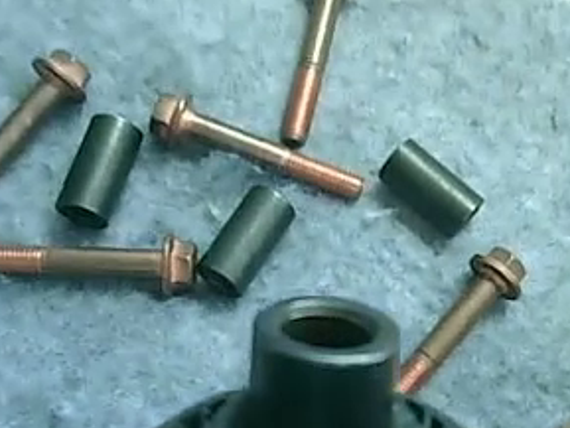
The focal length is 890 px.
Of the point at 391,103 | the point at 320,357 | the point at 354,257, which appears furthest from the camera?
the point at 391,103

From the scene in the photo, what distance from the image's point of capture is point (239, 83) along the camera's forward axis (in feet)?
1.070

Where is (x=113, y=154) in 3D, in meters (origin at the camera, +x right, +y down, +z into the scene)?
(-0.055, -0.019, 0.296)

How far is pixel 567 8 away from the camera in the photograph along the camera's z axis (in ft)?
1.149

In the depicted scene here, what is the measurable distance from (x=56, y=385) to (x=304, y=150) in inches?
4.51

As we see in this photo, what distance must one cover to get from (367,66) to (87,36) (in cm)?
10.1

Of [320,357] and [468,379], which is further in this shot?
[468,379]

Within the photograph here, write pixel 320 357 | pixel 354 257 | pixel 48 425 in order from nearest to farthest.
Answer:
pixel 320 357, pixel 48 425, pixel 354 257

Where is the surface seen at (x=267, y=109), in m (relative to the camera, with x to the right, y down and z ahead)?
(-0.006, -0.038, 0.323)

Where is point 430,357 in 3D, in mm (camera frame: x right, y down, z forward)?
(47, 47, 285)

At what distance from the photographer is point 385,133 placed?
1.061 feet

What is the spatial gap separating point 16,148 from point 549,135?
18.9 cm

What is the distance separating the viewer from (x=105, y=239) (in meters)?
0.300

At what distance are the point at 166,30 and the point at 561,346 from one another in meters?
0.180

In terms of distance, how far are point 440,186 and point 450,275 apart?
0.031 meters

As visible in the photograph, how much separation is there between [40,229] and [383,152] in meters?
0.120

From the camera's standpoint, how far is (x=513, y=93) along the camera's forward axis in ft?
1.095

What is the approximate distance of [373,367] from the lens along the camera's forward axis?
4.15 inches

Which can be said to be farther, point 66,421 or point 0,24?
point 0,24

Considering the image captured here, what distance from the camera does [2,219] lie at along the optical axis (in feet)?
0.982

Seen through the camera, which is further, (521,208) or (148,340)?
(521,208)

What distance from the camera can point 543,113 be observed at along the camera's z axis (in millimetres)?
332

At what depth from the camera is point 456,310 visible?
29.1cm
